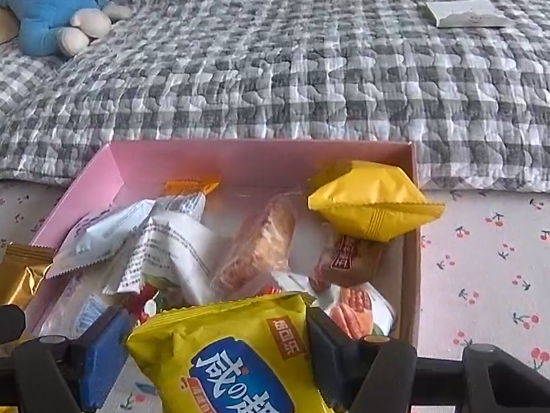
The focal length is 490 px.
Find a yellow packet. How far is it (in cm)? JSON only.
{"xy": [367, 199], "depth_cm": 24.9}
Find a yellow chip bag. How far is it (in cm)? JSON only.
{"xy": [230, 370], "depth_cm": 11.8}
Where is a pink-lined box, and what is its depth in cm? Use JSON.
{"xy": [129, 170], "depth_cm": 41.7}
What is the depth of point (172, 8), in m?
0.692
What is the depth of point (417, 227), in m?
0.258
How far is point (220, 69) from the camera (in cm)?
44.6
